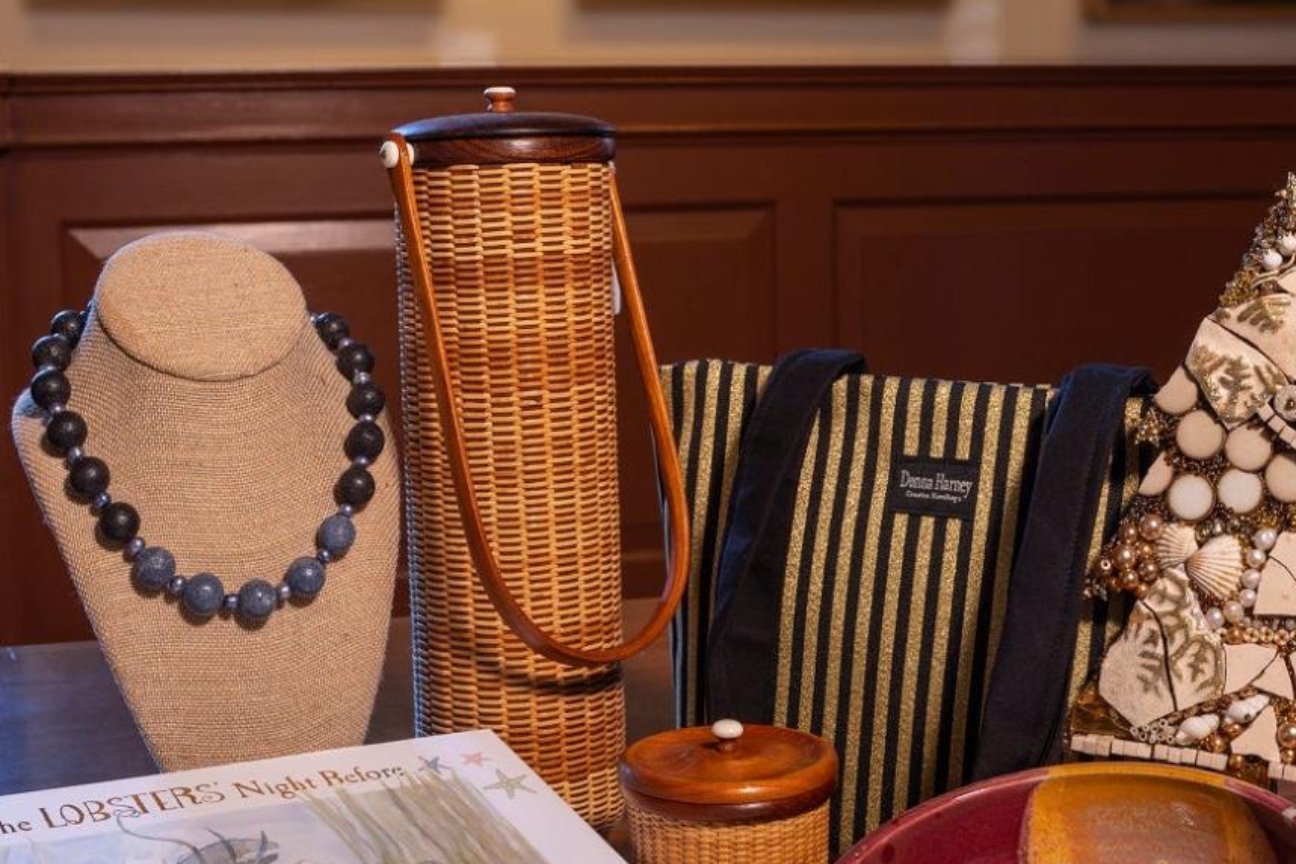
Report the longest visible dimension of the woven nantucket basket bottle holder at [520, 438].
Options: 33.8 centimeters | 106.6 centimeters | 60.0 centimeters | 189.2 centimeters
33.8 centimeters
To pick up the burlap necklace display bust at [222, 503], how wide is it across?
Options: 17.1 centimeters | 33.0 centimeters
17.1 centimeters
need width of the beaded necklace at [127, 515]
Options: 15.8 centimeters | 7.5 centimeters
15.8 centimeters
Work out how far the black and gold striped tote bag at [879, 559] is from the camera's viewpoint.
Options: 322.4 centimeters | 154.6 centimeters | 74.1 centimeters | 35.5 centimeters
154.6 centimeters
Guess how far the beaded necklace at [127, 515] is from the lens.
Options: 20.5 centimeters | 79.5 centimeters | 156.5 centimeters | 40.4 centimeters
156.5 centimeters
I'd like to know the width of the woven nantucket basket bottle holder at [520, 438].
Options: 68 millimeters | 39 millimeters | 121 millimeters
121 millimeters
